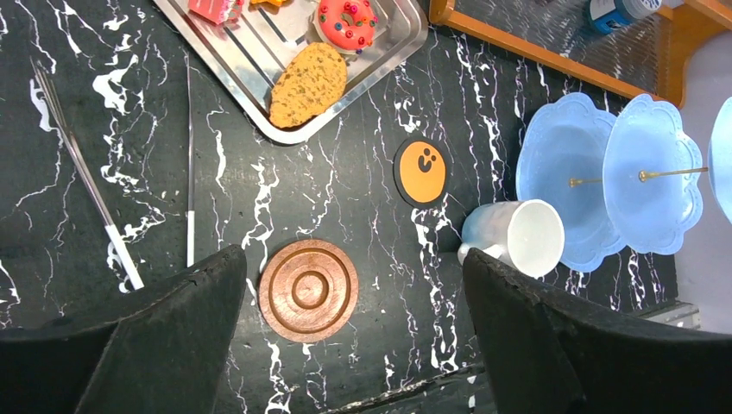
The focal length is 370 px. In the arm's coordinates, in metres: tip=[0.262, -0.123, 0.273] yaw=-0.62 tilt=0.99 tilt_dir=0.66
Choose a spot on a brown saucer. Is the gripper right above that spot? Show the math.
Brown saucer: at (308, 284)
Going straight down, the gripper lands at: (256, 240)
Error right in the picture ≈ 0.054 m
Error up in the picture ≈ -0.046 m
Picture right, in the arm's axes = (cos(yaw), sin(yaw)) = (cos(-0.62), sin(-0.62)) = (0.814, -0.581)
Picture up, in the arm's axes = (-sin(yaw), cos(yaw)) = (0.581, 0.814)
Move = error right × picture right + error up × picture up = 0.054 × (0.814, -0.581) + (-0.046) × (0.581, 0.814) = (0.017, -0.069) m
New position = tip + move = (0.262, -0.123) + (0.017, -0.069) = (0.279, -0.192) m
Length of the move = √(0.017² + (-0.069)²) = 0.071 m
Lined up (within 0.02 m)? 0.071 ≥ 0.02, so no
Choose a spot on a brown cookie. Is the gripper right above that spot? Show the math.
Brown cookie: at (308, 90)
Going straight down, the gripper lands at: (256, 240)
Error right in the picture ≈ 0.047 m
Error up in the picture ≈ 0.158 m
Picture right, in the arm's axes = (cos(yaw), sin(yaw)) = (cos(-0.62), sin(-0.62)) = (0.814, -0.581)
Picture up, in the arm's axes = (-sin(yaw), cos(yaw)) = (0.581, 0.814)
Move = error right × picture right + error up × picture up = 0.047 × (0.814, -0.581) + 0.158 × (0.581, 0.814) = (0.130, 0.101) m
New position = tip + move = (0.262, -0.123) + (0.130, 0.101) = (0.392, -0.022) m
Length of the move = √(0.130² + 0.101²) = 0.165 m
Lined up (within 0.02 m)? 0.165 ≥ 0.02, so no
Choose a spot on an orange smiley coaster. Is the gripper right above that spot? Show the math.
Orange smiley coaster: at (420, 163)
Going straight down, the gripper lands at: (256, 240)
Error right in the picture ≈ 0.196 m
Error up in the picture ≈ 0.093 m
Picture right, in the arm's axes = (cos(yaw), sin(yaw)) = (cos(-0.62), sin(-0.62)) = (0.814, -0.581)
Picture up, in the arm's axes = (-sin(yaw), cos(yaw)) = (0.581, 0.814)
Move = error right × picture right + error up × picture up = 0.196 × (0.814, -0.581) + 0.093 × (0.581, 0.814) = (0.214, -0.038) m
New position = tip + move = (0.262, -0.123) + (0.214, -0.038) = (0.476, -0.161) m
Length of the move = √(0.214² + (-0.038)²) = 0.217 m
Lined up (within 0.02 m)? 0.217 ≥ 0.02, so no
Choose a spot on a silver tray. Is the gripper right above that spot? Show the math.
Silver tray: at (248, 49)
Going straight down, the gripper lands at: (256, 240)
Error right in the picture ≈ -0.013 m
Error up in the picture ≈ 0.199 m
Picture right, in the arm's axes = (cos(yaw), sin(yaw)) = (cos(-0.62), sin(-0.62)) = (0.814, -0.581)
Picture up, in the arm's axes = (-sin(yaw), cos(yaw)) = (0.581, 0.814)
Move = error right × picture right + error up × picture up = -0.013 × (0.814, -0.581) + 0.199 × (0.581, 0.814) = (0.105, 0.170) m
New position = tip + move = (0.262, -0.123) + (0.105, 0.170) = (0.367, 0.047) m
Length of the move = √(0.105² + 0.170²) = 0.200 m
Lined up (within 0.02 m)? 0.200 ≥ 0.02, so no
